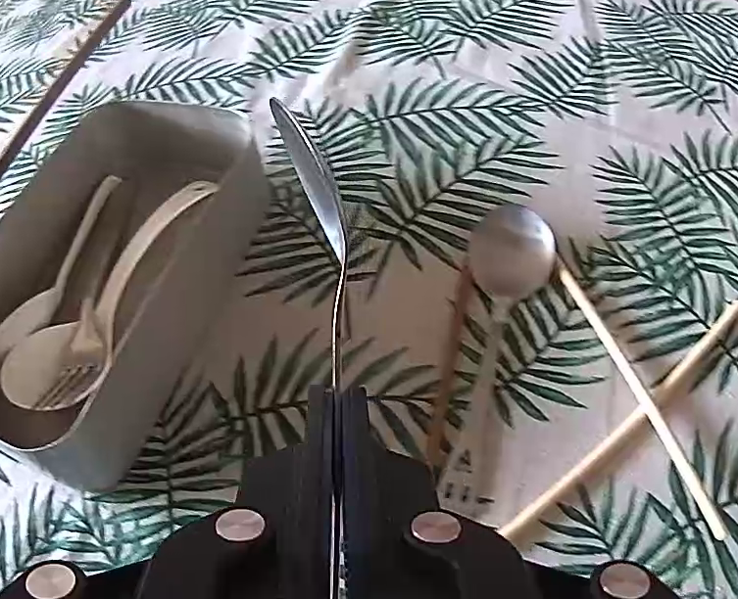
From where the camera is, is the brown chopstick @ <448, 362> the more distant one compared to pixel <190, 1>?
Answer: No
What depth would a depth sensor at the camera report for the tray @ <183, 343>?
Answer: 11 inches
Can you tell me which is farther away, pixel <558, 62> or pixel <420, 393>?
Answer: Pixel <558, 62>
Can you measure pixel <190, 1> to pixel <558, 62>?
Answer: 14 inches
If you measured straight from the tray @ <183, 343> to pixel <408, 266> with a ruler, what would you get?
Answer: 5 inches
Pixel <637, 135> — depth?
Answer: 14 inches
